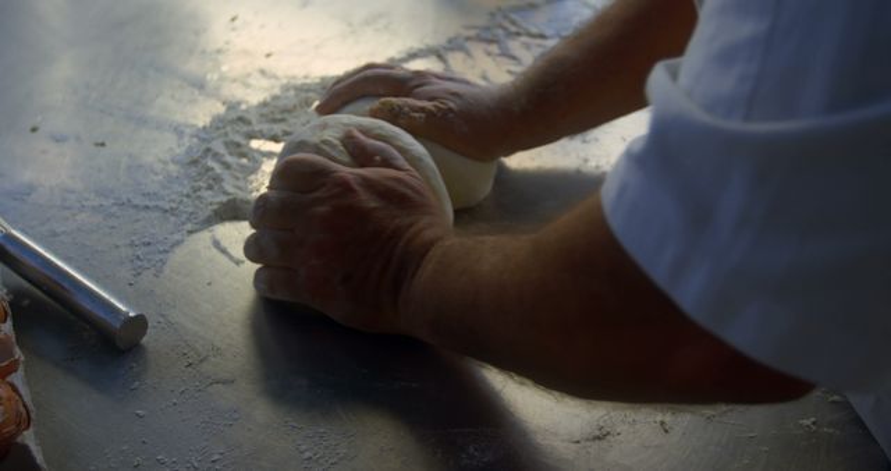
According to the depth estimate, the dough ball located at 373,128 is 0.929m from the camera.
